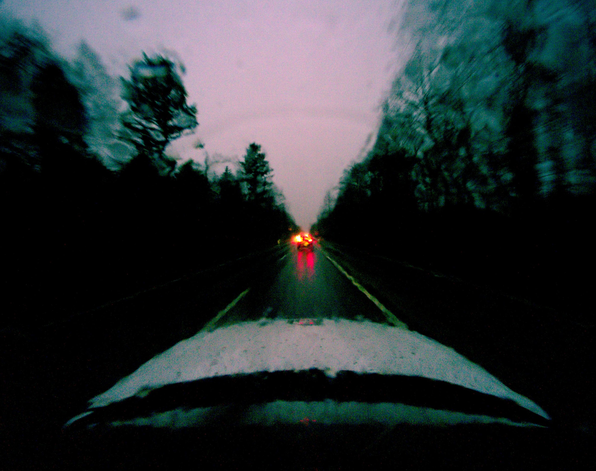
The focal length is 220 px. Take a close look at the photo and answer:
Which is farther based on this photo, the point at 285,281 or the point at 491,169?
the point at 491,169

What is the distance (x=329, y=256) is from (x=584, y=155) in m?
12.3

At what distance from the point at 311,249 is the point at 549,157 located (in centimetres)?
1757

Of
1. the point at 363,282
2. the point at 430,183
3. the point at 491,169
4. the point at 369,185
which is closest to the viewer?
the point at 363,282

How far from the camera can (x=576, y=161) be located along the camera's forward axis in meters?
9.24

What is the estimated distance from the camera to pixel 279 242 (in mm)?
49697

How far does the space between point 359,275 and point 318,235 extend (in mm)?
40816

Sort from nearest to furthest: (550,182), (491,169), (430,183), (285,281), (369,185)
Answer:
(285,281), (550,182), (491,169), (430,183), (369,185)

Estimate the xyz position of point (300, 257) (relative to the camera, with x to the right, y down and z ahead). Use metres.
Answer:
(-0.22, 2.44, 23.43)

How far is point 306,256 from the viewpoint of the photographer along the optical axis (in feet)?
77.1

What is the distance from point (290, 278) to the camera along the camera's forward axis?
26.1 feet

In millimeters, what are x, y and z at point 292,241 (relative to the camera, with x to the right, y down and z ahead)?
(-1023, 727, 23564)

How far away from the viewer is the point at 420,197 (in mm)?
18320

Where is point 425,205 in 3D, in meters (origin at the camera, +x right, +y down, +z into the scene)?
(9.62, -2.17, 17.40)

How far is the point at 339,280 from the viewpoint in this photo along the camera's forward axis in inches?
302

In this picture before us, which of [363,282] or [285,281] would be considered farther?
[285,281]

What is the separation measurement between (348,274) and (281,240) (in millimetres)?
41591

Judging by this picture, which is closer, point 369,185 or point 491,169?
point 491,169

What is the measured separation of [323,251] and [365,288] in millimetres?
14916

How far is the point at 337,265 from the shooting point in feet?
37.1

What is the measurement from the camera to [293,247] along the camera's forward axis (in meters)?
23.5

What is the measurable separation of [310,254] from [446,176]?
13.8 metres

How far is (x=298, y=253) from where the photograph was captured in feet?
77.1
